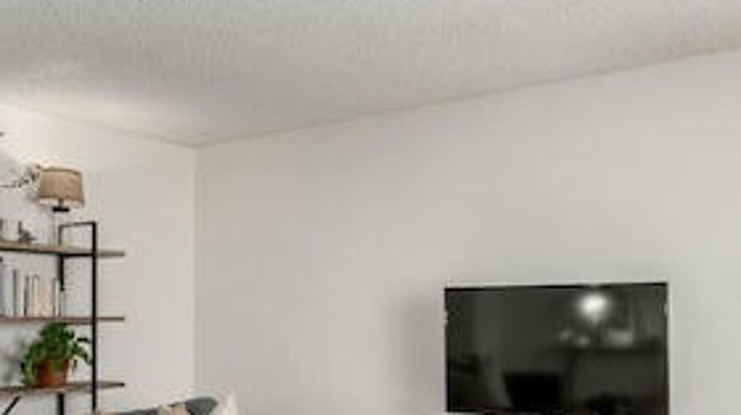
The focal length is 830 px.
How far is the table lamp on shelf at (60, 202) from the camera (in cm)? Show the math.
Opposite edges: (60, 166), (60, 243)
Real span ≈ 41.1 cm
Span in pixels = 243 - 166 = 77 px
Depth = focal length * real span / span in pixels = 830 * 41.1 / 77 = 443.0 cm
